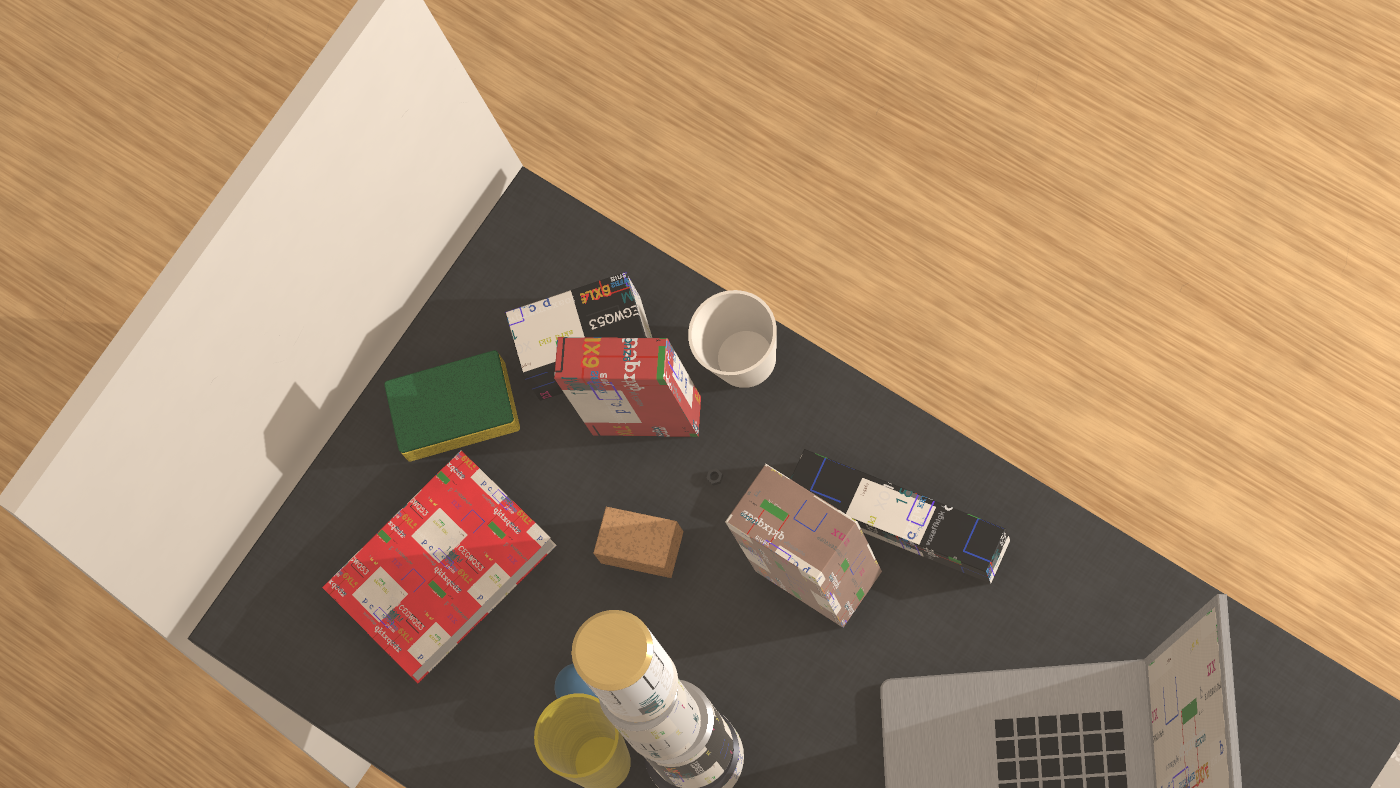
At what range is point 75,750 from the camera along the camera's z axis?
14.346ft

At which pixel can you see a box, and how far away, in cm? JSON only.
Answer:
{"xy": [628, 386], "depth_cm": 348.8}

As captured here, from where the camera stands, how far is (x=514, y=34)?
178.77 inches

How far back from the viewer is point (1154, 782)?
3.445 meters

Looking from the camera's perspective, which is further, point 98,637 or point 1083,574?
point 98,637

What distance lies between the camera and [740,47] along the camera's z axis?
448.8cm

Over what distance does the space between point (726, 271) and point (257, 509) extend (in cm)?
88.0

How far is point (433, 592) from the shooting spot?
3594 mm

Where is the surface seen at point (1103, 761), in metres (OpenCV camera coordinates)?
(0.349, 0.318, 3.459)

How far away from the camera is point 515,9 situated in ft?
14.927

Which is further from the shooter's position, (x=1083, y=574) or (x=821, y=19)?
(x=821, y=19)

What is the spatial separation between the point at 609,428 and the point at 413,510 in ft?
0.632

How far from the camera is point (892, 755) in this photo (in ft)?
11.460

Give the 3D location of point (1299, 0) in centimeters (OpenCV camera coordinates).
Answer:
(65.9, -43.3, 439.1)

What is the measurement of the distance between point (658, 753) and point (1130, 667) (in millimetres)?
432

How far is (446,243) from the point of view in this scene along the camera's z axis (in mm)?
3734

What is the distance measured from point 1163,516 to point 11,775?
1287 mm

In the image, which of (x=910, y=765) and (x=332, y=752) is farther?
(x=332, y=752)
